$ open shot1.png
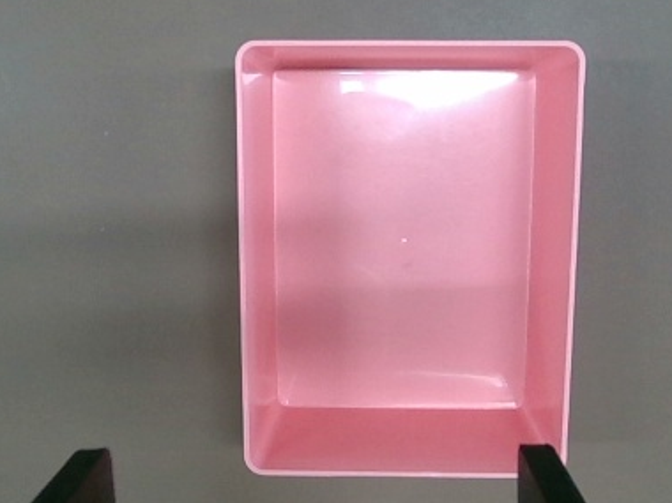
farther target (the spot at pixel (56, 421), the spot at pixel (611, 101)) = the spot at pixel (56, 421)
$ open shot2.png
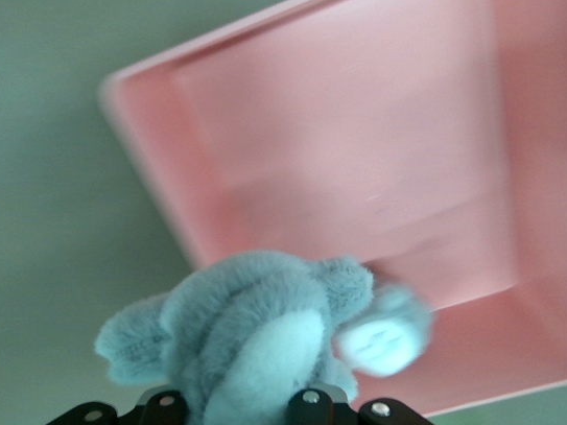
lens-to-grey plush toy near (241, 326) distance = 13 centimeters
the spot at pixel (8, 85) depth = 29 centimeters
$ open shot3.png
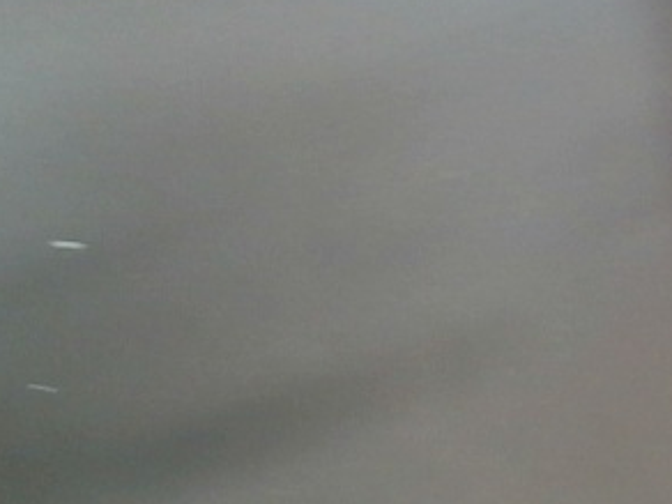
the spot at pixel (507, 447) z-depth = 36 centimeters
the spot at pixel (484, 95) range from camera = 32 centimeters
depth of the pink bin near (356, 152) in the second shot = 32 centimeters
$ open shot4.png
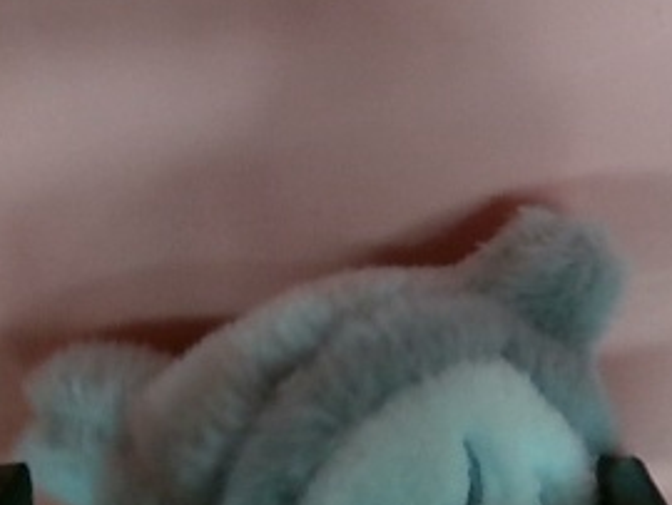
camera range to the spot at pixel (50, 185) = 18 centimeters
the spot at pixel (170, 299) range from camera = 19 centimeters
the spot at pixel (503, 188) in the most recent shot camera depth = 17 centimeters
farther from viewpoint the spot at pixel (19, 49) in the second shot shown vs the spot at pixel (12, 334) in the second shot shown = the spot at pixel (12, 334) in the second shot shown
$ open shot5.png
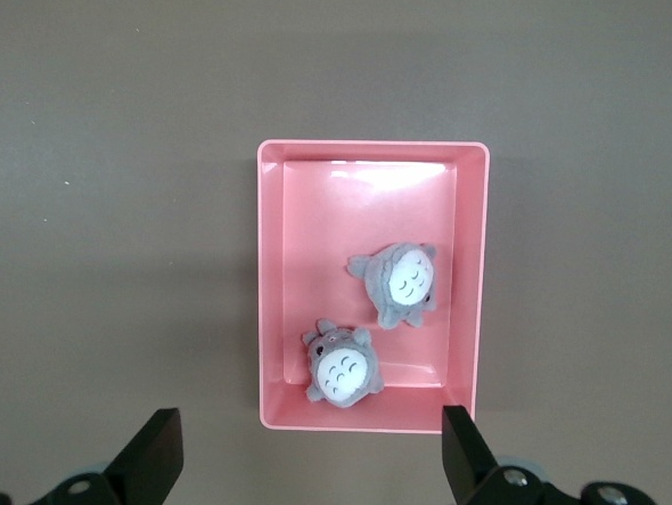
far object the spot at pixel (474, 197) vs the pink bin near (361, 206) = the pink bin near (361, 206)
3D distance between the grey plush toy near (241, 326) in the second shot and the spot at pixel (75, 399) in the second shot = 43 centimeters
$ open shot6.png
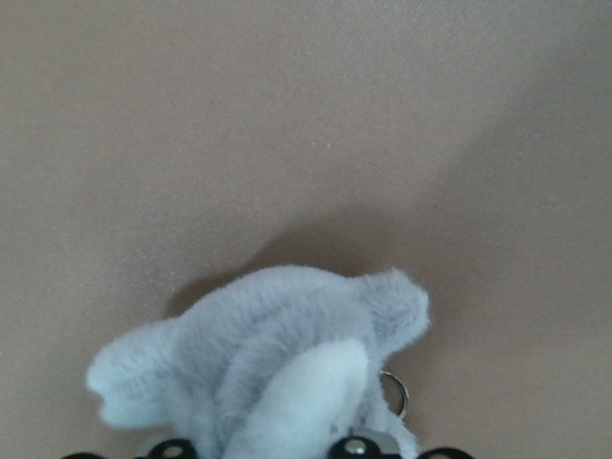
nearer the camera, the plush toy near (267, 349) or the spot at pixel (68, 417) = the plush toy near (267, 349)
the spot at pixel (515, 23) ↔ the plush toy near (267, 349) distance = 12 centimeters
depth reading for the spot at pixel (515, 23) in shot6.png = 15 centimeters
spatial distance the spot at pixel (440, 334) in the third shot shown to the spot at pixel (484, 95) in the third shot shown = 9 centimeters
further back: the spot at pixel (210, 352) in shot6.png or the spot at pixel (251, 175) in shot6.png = the spot at pixel (251, 175) in shot6.png
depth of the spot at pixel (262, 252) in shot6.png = 17 centimeters
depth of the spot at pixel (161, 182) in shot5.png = 57 centimeters
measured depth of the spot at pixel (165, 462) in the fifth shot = 14 centimeters
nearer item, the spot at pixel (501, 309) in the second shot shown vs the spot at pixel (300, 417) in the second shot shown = the spot at pixel (300, 417) in the second shot shown
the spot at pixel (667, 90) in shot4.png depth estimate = 16 centimeters
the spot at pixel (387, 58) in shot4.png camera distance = 16 centimeters
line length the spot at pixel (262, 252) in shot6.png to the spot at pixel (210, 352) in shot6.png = 5 centimeters
